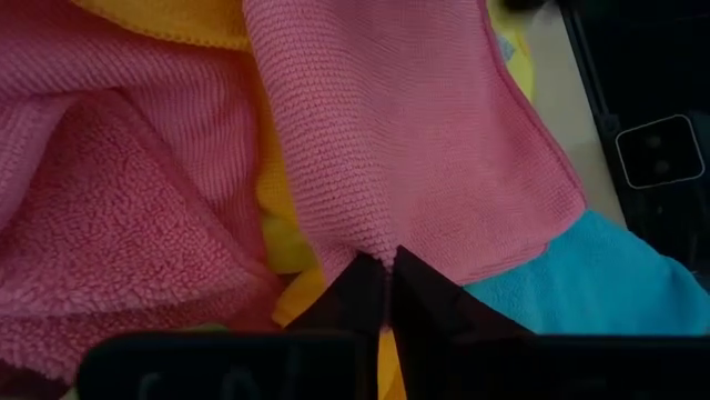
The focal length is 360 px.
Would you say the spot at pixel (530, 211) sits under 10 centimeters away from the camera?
no
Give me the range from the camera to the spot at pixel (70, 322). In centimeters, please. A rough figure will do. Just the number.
10
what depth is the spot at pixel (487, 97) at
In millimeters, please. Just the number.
170
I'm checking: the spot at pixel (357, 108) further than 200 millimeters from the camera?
no
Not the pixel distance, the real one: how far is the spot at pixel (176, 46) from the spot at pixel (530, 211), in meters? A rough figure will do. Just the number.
0.15
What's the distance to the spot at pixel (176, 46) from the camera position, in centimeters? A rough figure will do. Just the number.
11
